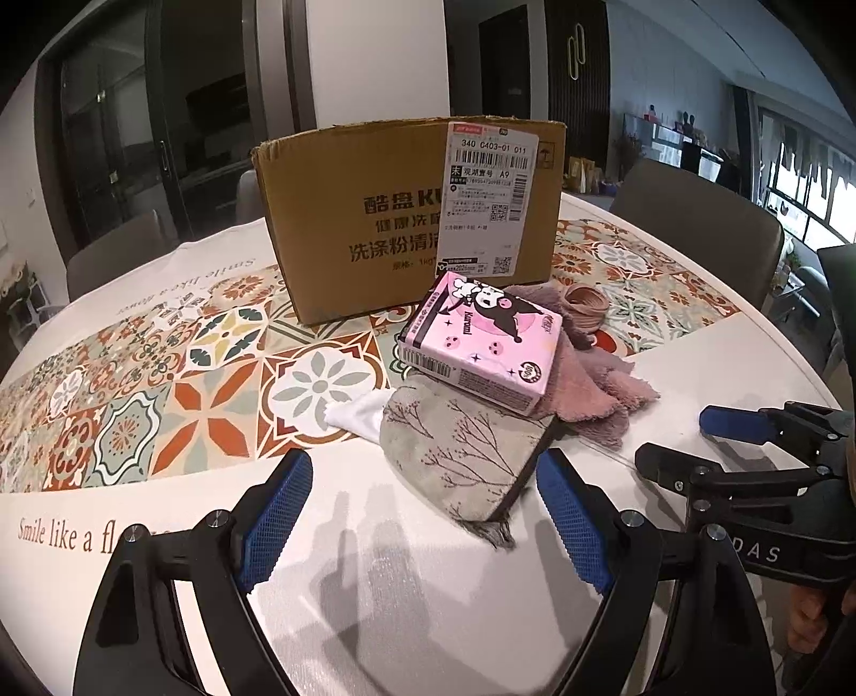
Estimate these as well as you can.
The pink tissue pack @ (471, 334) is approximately 6.8 centimetres in width.
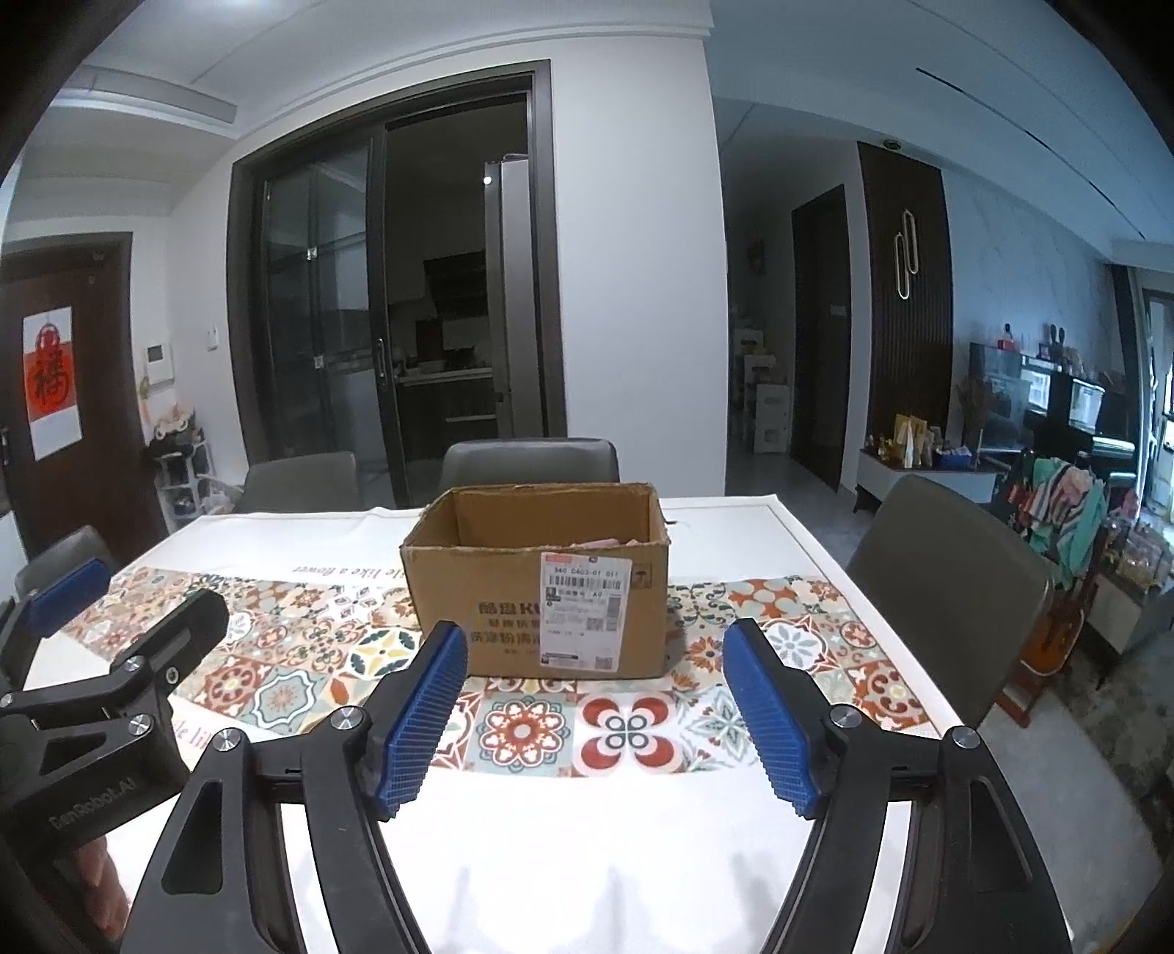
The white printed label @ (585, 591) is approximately 7.1 centimetres in width.
